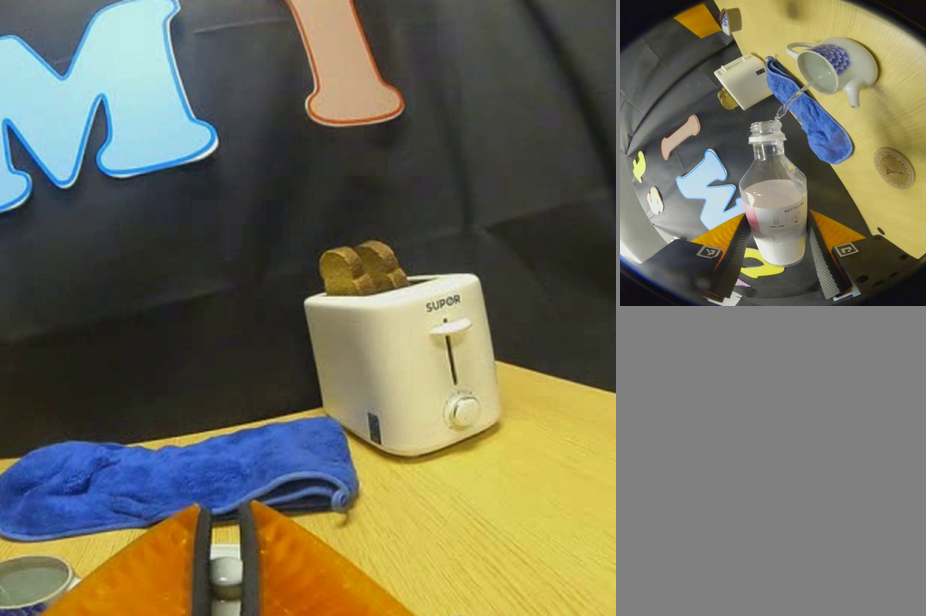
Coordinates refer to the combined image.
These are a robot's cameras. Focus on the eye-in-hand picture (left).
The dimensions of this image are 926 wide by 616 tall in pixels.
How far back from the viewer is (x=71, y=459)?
42.2 cm

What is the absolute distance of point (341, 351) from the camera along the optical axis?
486mm

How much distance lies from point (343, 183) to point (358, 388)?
1.089 ft

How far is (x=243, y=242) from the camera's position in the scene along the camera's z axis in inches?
23.79

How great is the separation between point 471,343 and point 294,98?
1.471 feet

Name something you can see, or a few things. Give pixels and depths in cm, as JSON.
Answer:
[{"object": "teapot", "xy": [20, 582], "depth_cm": 17.6}, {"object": "white toaster", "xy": [410, 361], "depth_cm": 39.4}]

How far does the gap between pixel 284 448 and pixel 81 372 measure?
32.1 cm

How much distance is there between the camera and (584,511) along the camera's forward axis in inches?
9.86

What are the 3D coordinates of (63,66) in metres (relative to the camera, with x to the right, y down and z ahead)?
(-0.330, -0.393, 0.548)

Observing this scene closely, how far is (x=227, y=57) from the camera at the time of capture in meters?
0.60

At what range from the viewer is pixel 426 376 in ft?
1.30

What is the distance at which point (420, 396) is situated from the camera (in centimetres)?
39.6

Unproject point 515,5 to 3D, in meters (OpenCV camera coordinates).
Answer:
(0.368, -0.541, 0.596)

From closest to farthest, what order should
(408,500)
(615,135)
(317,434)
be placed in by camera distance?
(408,500), (317,434), (615,135)

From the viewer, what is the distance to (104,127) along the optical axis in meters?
0.56

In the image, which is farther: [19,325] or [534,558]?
[19,325]

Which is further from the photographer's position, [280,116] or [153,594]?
[280,116]

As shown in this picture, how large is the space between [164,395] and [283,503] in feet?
1.00
